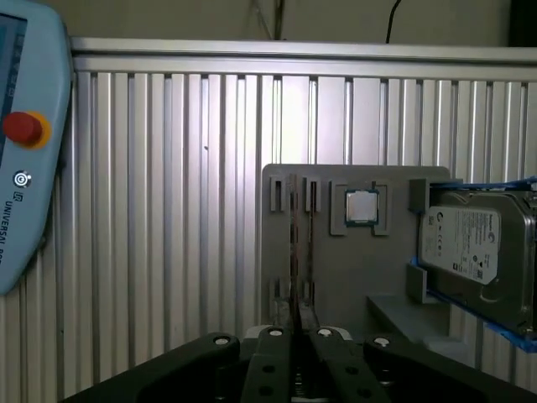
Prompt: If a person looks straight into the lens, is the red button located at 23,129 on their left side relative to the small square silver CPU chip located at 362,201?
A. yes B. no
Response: B. no

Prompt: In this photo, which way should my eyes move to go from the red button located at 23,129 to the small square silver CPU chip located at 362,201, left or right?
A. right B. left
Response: A. right

